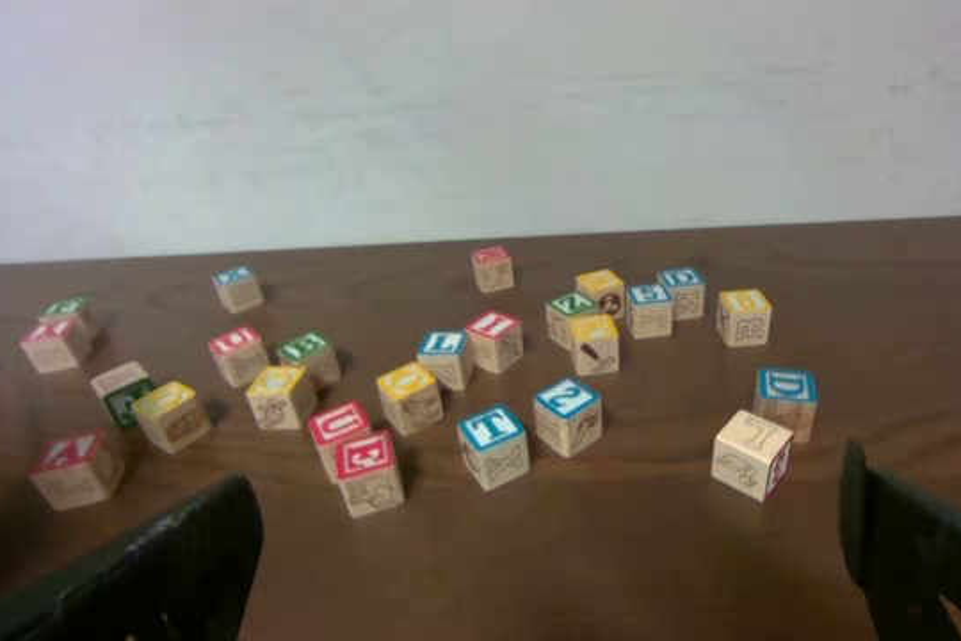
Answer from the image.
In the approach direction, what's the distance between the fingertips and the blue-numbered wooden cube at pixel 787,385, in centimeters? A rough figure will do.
It's 22 centimeters.

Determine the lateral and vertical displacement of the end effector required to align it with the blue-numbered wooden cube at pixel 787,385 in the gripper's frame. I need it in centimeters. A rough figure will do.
In the tool frame, pointing the fingers straight at the blue-numbered wooden cube at pixel 787,385 calls for a shift of 14 centimeters to the right and 10 centimeters down.

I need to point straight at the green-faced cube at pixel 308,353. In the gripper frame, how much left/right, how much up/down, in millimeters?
In the gripper's own frame, pointing the fingers straight at the green-faced cube at pixel 308,353 calls for a shift of 168 millimeters to the left and 119 millimeters down.

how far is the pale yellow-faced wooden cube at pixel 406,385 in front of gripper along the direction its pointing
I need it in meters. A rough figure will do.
Looks like 0.24 meters.

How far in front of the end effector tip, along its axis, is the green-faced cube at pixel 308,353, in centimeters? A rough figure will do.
28 centimeters ahead.

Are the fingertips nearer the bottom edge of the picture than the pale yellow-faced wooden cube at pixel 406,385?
Yes.

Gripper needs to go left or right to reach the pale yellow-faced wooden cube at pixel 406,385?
Confirmed: left.

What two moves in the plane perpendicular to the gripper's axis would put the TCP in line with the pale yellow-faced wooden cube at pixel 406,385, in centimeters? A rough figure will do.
You'd move 9 centimeters to the left and 12 centimeters down.

